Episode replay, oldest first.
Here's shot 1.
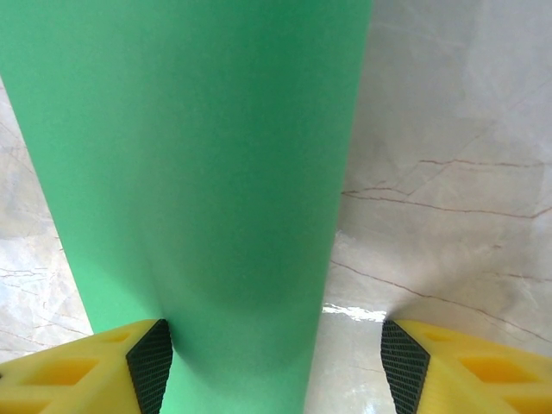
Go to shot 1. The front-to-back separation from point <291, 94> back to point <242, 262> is 22 millimetres.
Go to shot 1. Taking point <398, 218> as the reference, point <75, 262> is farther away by 38 millimetres.
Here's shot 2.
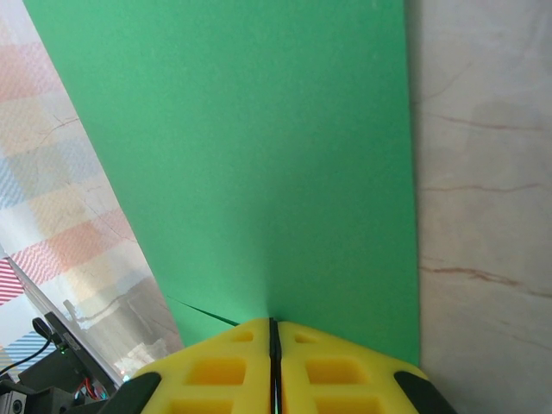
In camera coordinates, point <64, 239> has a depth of 226 millimetres.
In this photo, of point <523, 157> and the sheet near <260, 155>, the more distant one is the sheet near <260, 155>.
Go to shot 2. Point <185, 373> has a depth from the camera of 62 millimetres.
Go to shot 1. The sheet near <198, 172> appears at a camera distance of 78 millimetres.
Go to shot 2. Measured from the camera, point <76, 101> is 105 millimetres away.
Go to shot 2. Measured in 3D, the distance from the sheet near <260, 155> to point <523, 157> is 41 millimetres.
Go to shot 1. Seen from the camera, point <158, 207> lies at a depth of 87 millimetres.
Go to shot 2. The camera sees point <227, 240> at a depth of 86 millimetres.
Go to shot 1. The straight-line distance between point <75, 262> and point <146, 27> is 81 millimetres.
